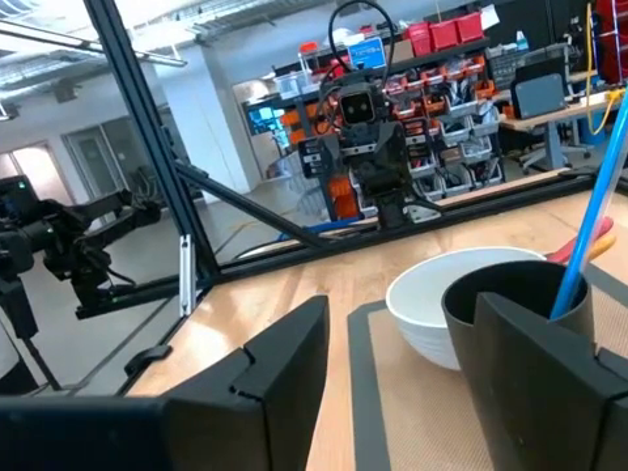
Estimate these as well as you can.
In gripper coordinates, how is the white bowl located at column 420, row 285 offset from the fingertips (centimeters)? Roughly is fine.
Right by 5 centimeters, down by 14 centimeters, forward by 29 centimeters

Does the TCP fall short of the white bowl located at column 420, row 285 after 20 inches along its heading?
No

